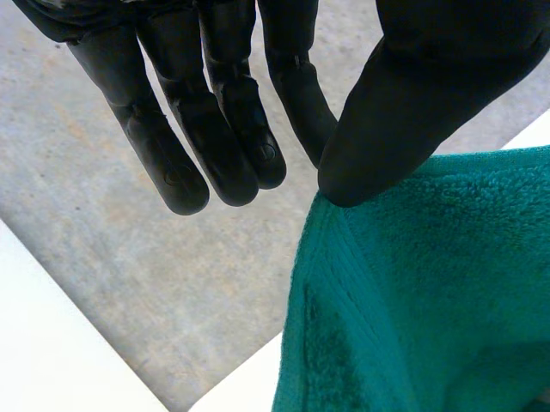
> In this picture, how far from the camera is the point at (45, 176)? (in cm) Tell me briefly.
The z-distance from the camera to the point at (45, 176) is 67.1cm.
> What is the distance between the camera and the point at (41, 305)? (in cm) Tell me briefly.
From the viewpoint of this photo, the point at (41, 305) is 59.5cm away.
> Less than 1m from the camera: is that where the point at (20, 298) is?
yes
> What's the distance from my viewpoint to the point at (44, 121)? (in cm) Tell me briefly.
The estimated depth of the point at (44, 121) from the camera is 66.9cm.
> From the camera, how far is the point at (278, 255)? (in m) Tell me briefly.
From where the picture was taken, the point at (278, 255) is about 0.729m away.
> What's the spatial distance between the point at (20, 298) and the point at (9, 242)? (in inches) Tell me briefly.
distance from the point at (20, 298) to the point at (9, 242) is roughly 5.4in
